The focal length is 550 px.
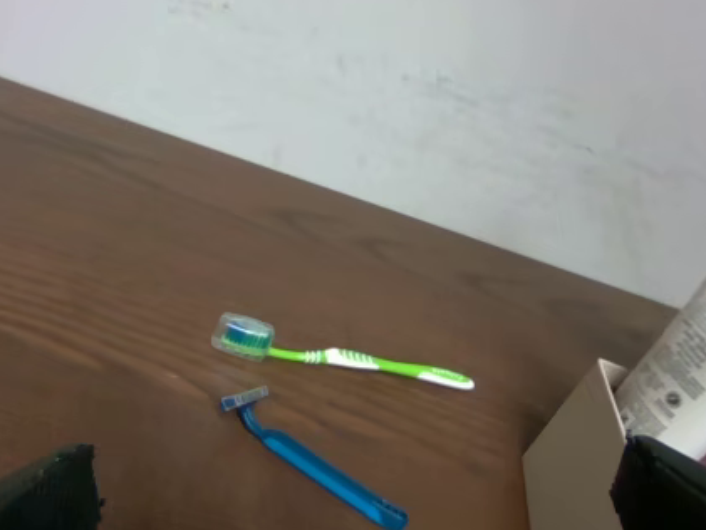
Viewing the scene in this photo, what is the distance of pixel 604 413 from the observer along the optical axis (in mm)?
281

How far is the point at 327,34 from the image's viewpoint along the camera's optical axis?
0.536 metres

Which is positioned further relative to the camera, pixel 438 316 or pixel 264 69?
pixel 264 69

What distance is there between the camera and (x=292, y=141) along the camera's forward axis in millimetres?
590

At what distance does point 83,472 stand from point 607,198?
0.625 m

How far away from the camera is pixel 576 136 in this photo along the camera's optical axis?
57.8cm

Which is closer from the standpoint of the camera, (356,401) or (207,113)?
(356,401)

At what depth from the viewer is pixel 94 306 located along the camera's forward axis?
13.44 inches

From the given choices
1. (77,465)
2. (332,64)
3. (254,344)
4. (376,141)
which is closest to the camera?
(77,465)

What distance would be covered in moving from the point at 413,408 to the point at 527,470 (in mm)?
80

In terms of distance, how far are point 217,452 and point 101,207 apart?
0.812 feet

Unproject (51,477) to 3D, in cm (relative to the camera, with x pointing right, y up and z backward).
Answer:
(-4.5, -3.2, -8.0)

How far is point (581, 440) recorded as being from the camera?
29.3cm

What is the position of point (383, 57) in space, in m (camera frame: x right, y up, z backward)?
(0.029, 0.206, -0.546)

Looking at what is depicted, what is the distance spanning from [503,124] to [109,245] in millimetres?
402

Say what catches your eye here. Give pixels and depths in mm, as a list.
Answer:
- box wall (577, 487): 282 mm

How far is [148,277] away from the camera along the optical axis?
383 millimetres

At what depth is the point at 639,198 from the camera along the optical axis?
1.999ft
